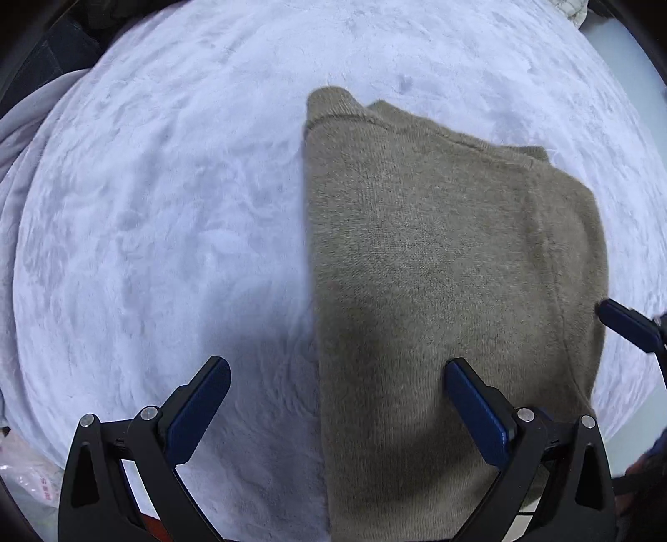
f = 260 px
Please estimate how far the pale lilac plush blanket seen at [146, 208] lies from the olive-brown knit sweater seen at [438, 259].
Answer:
0.20 meters.
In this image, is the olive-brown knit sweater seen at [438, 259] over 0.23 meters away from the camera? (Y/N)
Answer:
N.
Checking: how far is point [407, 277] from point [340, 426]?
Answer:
0.08 meters.
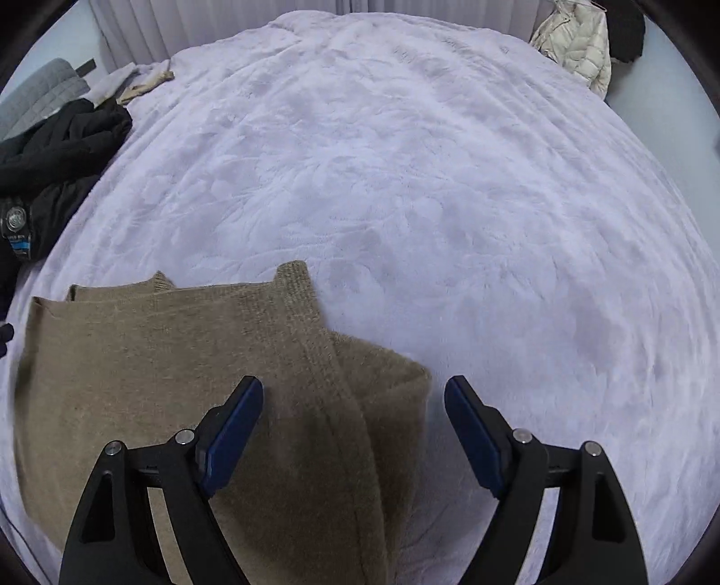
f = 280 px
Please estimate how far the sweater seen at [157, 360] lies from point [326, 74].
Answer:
0.42 meters.
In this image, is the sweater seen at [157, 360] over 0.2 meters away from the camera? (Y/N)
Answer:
N.
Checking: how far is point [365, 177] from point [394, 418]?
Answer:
0.17 meters.
